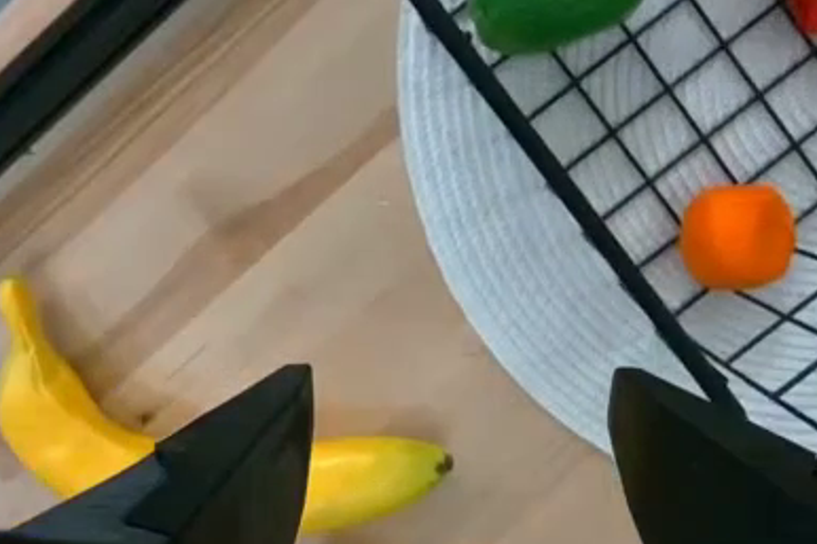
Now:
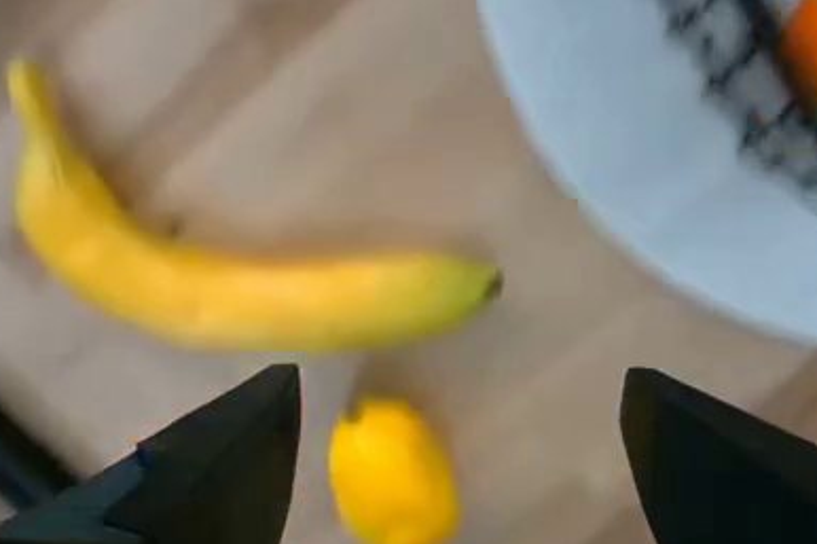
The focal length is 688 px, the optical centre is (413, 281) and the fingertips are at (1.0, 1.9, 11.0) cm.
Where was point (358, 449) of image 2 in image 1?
out of view
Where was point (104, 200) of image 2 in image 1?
[78, 395]
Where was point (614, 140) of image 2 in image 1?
[542, 328]
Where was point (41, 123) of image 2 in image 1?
[24, 327]
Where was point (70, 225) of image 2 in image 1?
[46, 420]
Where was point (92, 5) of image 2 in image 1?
[77, 224]
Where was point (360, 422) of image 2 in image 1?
out of view
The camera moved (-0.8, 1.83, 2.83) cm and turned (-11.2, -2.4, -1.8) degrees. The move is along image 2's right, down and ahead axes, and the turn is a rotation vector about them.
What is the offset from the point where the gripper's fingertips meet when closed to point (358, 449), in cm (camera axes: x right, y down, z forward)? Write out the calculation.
Match in image 1: out of view, so can't triangulate
Depth by eye ≈ 25.8 cm
Right of the camera = (x − centre x) × depth / focal length = (358 − 413) × 25.8 / 688 = -2.1 cm
Down from the camera = (y − centre y) × depth / focal length = (449 − 281) × 25.8 / 688 = 6.3 cm
Offset = (right, down, depth) − fingertips = (-2.1, 6.3, 25.8) − (1.0, 1.9, 11.0) = (-3.1, 4.4, 14.8) cm
Between the fingers? no
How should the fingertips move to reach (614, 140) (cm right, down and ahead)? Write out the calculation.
Match in image 1: (542, 328)
Lens distortion: small
With the camera's turn undone = (542, 328) rotated by (11.2, 2.4, 1.8) degrees = (573, 197)
Parallax in y = 197 − 140 = 57 px
Pixels from centre = 197 − 281 = -84 px
Depth = (focal length × move down − pixels from centre × move ahead) / parallax = (688 × 1.83 − (-84) × 2.83) / 57 = (1259.04 − (-237.72)) / 57 = 1496.76 / 57 = 26.3 cm
Right of the camera = (x − centre x) × depth / focal length = (614 − 413) × 26.3 / 688 = 7.7 cm
Down from the camera = (y − centre y) × depth / focal length = (140 − 281) × 26.3 / 688 = -5.4 cm
Offset = (right, down, depth) − fingertips = (7.7, -5.4, 26.3) − (1.0, 1.9, 11.0) = (6.7, -7.3, 15.3) cm
Between the fingers? no
